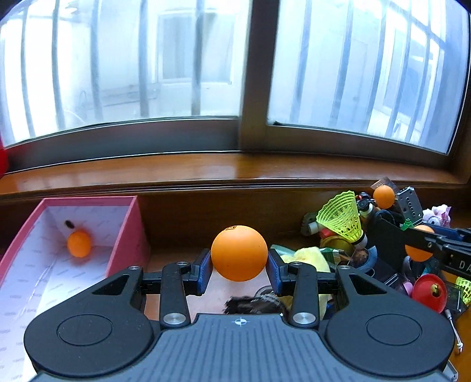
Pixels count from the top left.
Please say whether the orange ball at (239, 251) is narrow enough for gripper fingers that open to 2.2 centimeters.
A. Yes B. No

B

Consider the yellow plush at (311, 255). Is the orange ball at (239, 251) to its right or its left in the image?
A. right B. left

B

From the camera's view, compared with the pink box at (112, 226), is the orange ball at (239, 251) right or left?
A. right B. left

A

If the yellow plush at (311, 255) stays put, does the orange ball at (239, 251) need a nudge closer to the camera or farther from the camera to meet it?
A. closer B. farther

B

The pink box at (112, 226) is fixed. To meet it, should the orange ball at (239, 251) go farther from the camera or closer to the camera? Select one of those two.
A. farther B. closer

A

